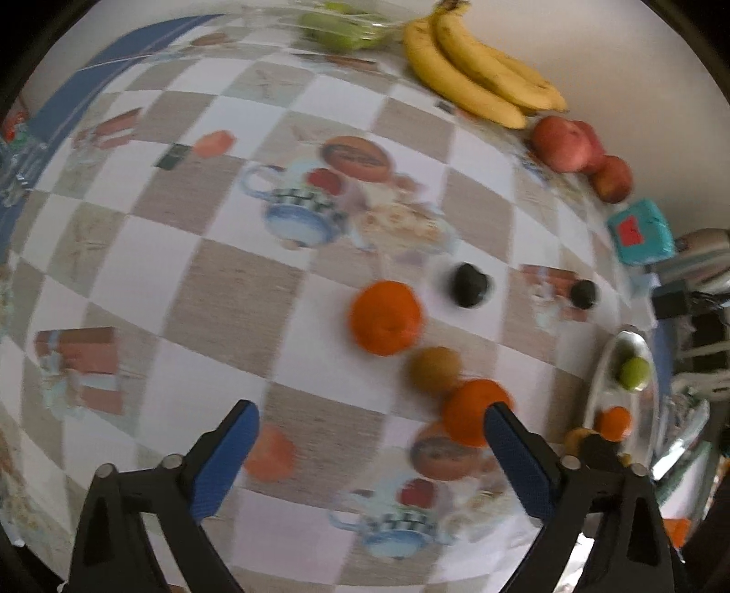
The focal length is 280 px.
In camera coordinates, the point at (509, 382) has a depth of 0.175 m.
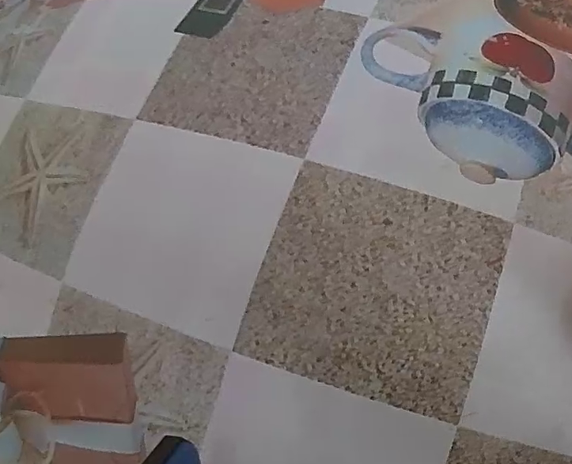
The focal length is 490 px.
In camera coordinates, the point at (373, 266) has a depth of 0.136 m.
